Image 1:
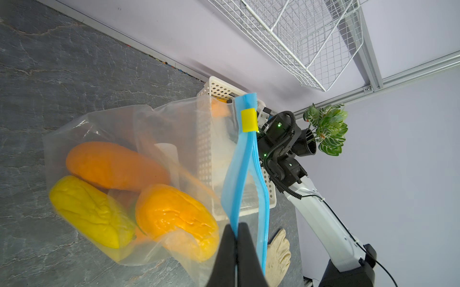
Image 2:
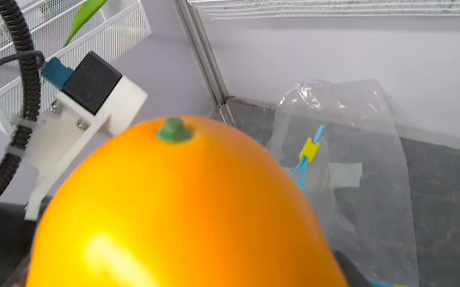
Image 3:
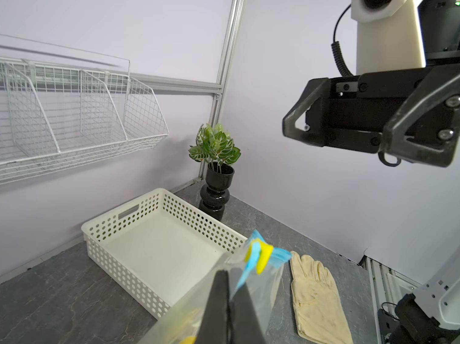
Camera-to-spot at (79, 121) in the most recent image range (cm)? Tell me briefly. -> Its depth is about 43.8 centimeters.
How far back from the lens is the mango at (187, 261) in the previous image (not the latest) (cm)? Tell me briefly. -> Somewhere near 6.8 centimeters.
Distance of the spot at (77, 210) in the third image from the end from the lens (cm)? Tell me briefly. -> 21.2 centimeters, roughly.
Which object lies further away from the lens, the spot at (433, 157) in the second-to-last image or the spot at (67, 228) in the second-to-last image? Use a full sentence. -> I'd go with the spot at (433, 157) in the second-to-last image.
